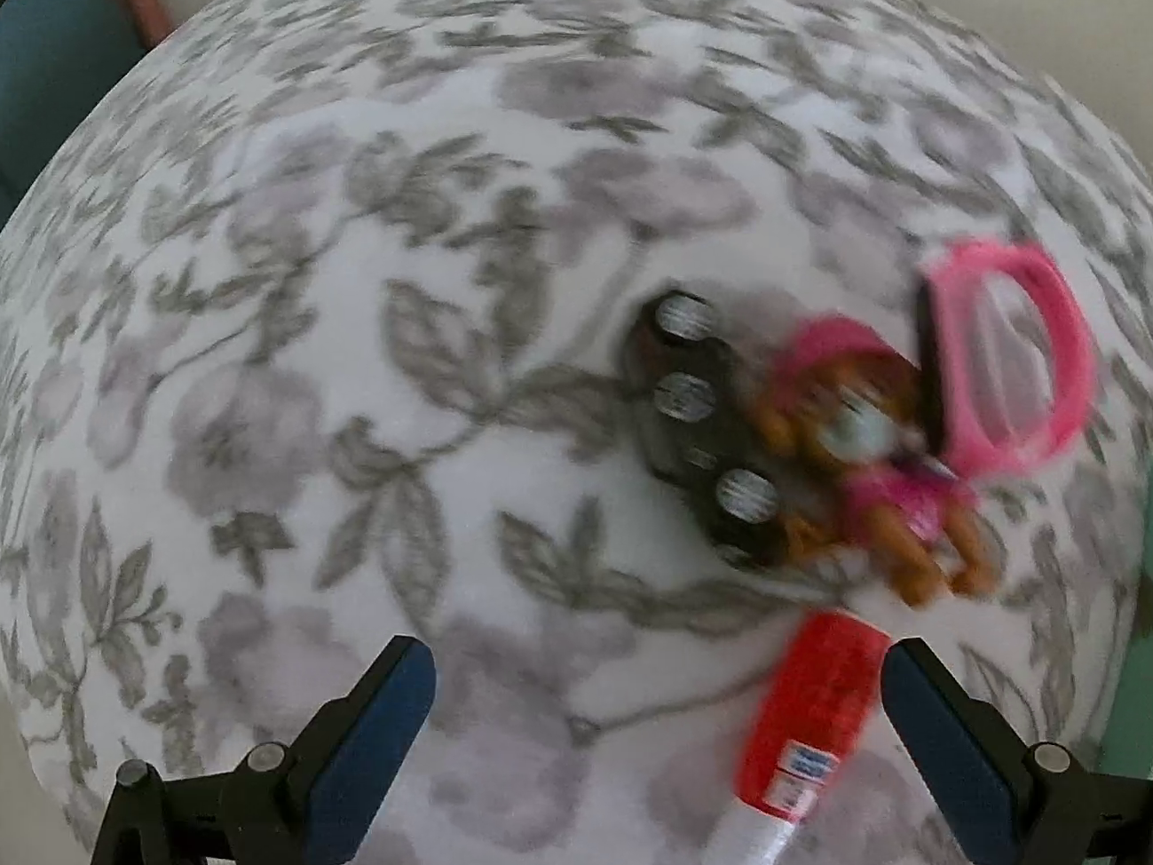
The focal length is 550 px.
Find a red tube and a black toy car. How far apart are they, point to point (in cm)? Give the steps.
Red tube: pixel (812, 718), depth: about 11.7 cm
Black toy car: pixel (698, 441), depth: about 11.9 cm
Difference across the image: about 7.0 cm
Depth difference = 11.9 - 11.7 = 0.2 cm
Distance = sqrt(difference across the image^2 + depth difference^2) = sqrt(7.0^2 + 0.2^2) = 7.0 cm
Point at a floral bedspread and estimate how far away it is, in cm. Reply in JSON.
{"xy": [280, 361], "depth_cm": 14.8}
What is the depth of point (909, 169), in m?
0.18
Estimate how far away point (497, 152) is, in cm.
17.1
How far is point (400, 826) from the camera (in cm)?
11.8
